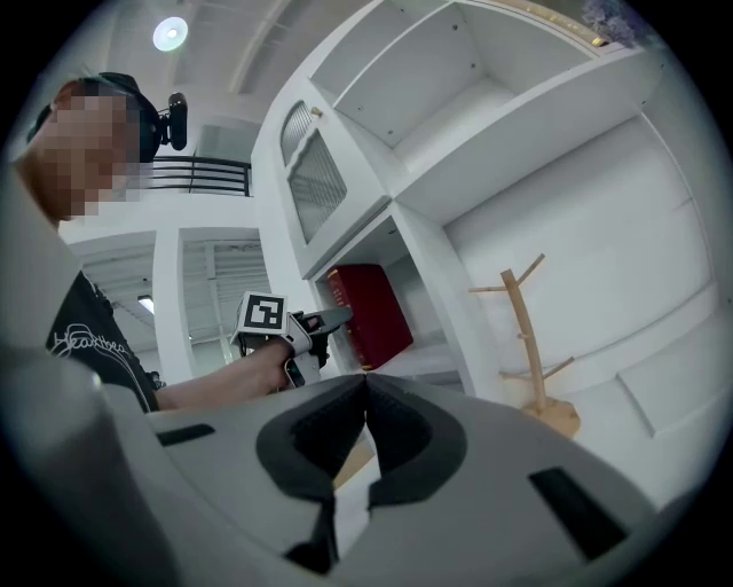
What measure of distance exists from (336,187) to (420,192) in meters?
0.164

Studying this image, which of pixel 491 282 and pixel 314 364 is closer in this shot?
pixel 314 364

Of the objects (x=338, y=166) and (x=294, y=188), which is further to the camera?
(x=294, y=188)

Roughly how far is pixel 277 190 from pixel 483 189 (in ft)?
4.289

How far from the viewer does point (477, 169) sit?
0.689ft

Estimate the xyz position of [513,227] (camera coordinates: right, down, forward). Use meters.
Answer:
(0.320, -0.139, 0.299)

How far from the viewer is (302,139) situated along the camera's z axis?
13.86 inches

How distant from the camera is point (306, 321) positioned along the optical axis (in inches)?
10.18

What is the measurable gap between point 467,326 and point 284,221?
1.175m

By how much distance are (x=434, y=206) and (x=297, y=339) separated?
1.064ft

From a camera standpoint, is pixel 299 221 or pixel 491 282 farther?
pixel 299 221

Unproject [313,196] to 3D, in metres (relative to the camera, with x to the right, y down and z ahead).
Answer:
(-0.123, -0.216, 0.358)

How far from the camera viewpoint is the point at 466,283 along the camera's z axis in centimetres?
34.0

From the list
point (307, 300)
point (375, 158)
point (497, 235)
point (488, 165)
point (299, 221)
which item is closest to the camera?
point (488, 165)

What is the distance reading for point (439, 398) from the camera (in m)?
0.071

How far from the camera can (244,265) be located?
2.226m

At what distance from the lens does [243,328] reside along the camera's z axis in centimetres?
19.4

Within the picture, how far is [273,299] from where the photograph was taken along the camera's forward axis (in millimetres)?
237

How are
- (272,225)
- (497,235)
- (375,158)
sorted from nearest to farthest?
(375,158), (497,235), (272,225)

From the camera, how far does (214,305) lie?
2594mm

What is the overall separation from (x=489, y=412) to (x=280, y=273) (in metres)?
1.323

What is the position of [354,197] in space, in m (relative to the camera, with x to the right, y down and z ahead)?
(-0.021, -0.154, 0.265)

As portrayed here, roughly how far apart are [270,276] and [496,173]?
60.23 inches
